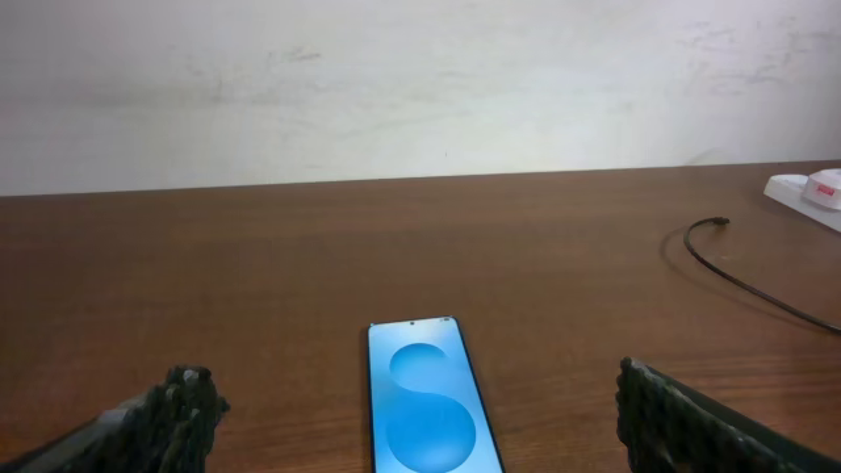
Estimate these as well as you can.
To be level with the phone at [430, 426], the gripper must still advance 12.0 centimetres.
